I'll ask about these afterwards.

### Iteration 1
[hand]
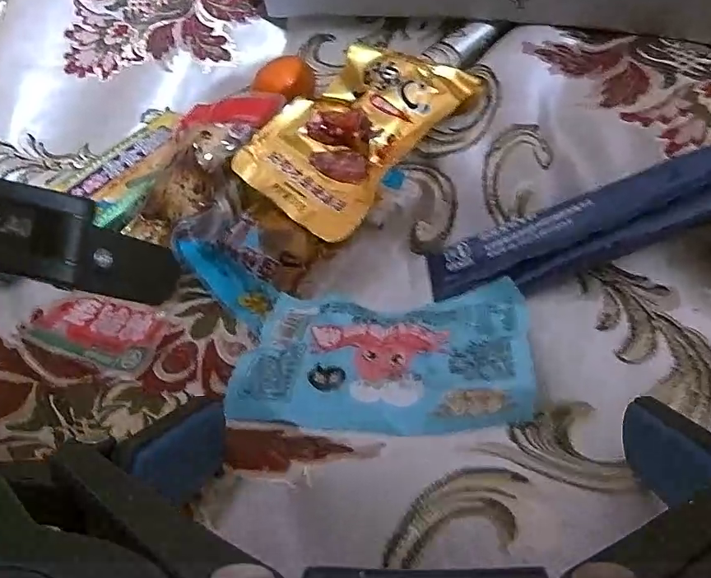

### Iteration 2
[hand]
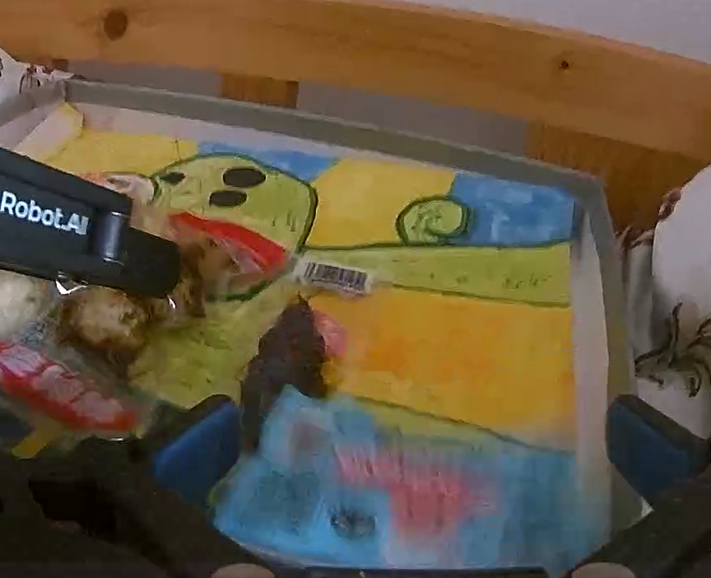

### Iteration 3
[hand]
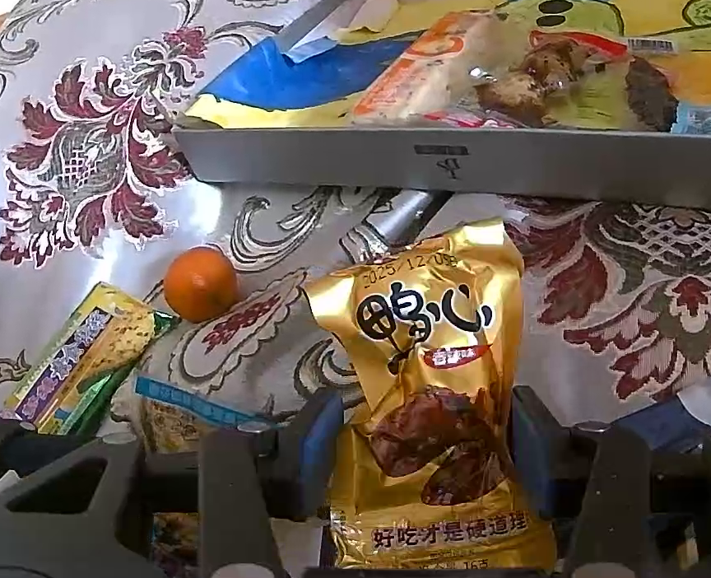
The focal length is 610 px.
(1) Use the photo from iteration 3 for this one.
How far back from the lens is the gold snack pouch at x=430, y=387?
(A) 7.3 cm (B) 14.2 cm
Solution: B
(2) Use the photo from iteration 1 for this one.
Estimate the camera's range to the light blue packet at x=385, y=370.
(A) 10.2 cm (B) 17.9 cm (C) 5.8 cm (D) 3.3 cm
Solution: B
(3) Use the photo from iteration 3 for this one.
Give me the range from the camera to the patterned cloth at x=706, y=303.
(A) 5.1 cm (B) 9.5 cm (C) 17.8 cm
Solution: C
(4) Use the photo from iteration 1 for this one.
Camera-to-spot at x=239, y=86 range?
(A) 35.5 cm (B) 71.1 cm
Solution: A
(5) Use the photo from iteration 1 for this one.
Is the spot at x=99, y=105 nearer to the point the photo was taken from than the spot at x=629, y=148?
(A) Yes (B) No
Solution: B
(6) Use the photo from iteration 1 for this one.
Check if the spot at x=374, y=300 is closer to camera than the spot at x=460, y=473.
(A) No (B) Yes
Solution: A
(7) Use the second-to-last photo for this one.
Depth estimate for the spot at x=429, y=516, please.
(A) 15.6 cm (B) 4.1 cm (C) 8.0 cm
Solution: A
